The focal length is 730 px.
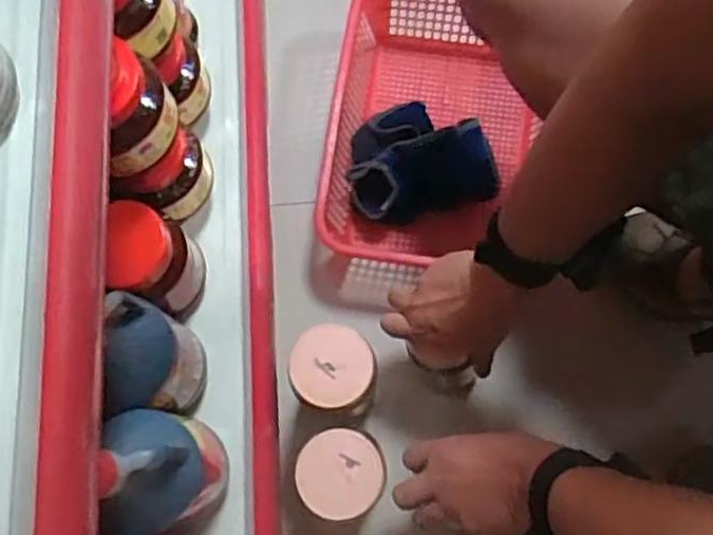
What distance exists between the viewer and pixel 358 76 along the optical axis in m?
0.904

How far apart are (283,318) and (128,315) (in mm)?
333

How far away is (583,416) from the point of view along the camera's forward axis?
83.0cm

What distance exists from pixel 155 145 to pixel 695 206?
412mm

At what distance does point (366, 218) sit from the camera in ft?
2.778

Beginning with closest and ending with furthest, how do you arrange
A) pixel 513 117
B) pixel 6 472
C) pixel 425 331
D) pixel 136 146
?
pixel 6 472
pixel 136 146
pixel 425 331
pixel 513 117

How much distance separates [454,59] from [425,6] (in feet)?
0.267

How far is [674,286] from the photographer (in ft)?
2.645

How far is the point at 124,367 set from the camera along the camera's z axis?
50.9 centimetres

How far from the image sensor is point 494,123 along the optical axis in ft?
2.912

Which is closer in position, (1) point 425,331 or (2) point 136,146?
(2) point 136,146

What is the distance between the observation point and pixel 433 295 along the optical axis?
64.9 centimetres

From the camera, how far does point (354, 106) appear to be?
901mm

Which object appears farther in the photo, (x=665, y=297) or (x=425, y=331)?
(x=665, y=297)

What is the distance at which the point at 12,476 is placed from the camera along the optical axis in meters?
0.368

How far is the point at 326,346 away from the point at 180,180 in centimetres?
18.8

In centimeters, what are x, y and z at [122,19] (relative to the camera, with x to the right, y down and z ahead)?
(-17.0, -18.0, 52.6)

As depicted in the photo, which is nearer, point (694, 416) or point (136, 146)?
point (136, 146)

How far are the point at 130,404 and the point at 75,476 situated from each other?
0.320 feet

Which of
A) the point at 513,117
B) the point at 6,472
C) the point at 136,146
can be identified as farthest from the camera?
the point at 513,117

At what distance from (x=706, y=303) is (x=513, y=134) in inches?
11.43

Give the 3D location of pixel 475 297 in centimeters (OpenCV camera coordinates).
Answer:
(10.2, 2.6, 62.5)

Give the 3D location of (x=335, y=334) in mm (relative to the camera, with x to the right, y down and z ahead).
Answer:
(-18, 56, 607)
